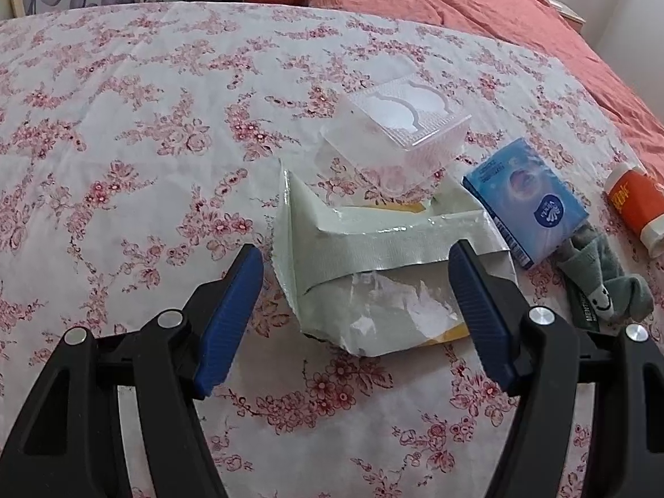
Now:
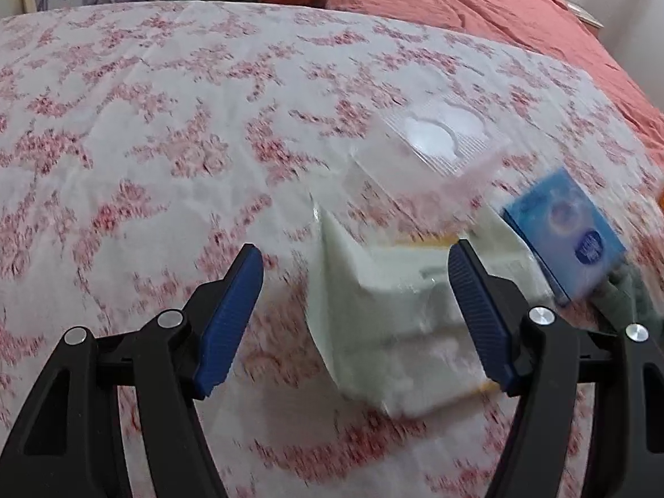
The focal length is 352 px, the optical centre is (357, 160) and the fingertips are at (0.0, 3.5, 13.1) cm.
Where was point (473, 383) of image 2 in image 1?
[434, 334]
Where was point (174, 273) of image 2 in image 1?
[159, 238]
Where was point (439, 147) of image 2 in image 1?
[401, 122]
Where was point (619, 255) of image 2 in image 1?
[583, 220]
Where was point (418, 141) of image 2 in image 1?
[383, 118]
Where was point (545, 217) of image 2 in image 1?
[504, 184]
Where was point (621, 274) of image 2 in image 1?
[585, 239]
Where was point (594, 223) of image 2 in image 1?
[554, 189]
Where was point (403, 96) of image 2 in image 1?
[371, 81]
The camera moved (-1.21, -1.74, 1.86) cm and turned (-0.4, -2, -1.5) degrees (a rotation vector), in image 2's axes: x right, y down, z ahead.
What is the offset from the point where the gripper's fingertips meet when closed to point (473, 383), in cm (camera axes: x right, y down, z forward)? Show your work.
Match in image 1: (434, 334)
Lens distortion: too large to triangulate
Depth by eye ≈ 11.6 cm
Right of the camera ≈ 4.7 cm
Down from the camera ≈ 9.0 cm
From the fingertips = (right, down, depth) − fingertips = (4.7, 9.0, 11.6) − (0.0, 3.5, 13.1) = (4.7, 5.5, -1.5) cm
Between the fingers? no
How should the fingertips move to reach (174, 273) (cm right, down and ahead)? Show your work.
Match in image 1: (159, 238)
Lens distortion: too large to triangulate
Depth by eye ≈ 14.8 cm
Right of the camera ≈ -8.9 cm
Down from the camera ≈ 5.5 cm
From the fingertips = (right, down, depth) − fingertips = (-8.9, 5.5, 14.8) − (0.0, 3.5, 13.1) = (-8.9, 2.0, 1.7) cm
Between the fingers? no
